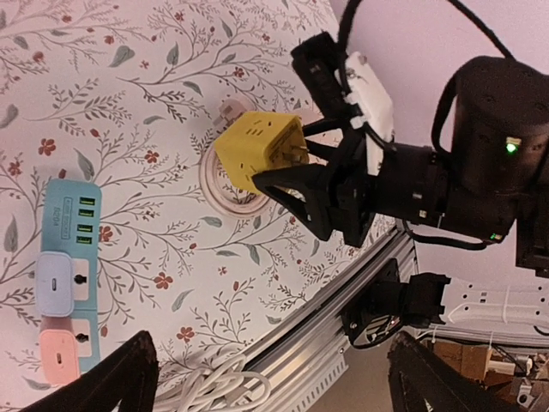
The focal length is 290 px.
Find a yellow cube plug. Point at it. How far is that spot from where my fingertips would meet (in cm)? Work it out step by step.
Where the fingertips would meet: at (273, 352), depth ≈ 9.3 cm
Yellow cube plug: at (263, 141), depth ≈ 23.5 cm
Ahead = object depth − fingertip depth = 23.5 − 9.3 = 14.2 cm
Right of the fingertips ≈ -0.7 cm
Down from the fingertips ≈ -10.2 cm
Distance = √(ahead² + right² + down²) = √(14.2² + (-0.7)² + (-10.2)²) = 17.5 cm
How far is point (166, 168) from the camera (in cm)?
28.1
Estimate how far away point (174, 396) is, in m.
0.249
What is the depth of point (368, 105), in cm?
16.2
